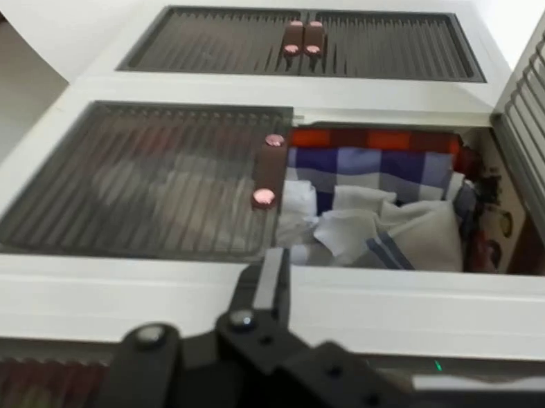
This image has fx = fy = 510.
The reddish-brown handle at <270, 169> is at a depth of 0.402 metres.
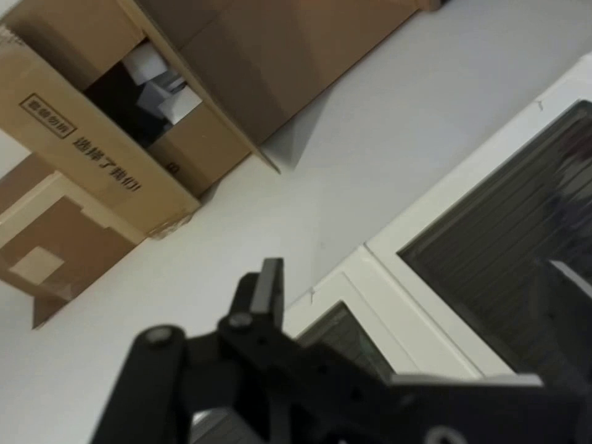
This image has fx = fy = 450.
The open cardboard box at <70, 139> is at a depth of 0.929 metres.
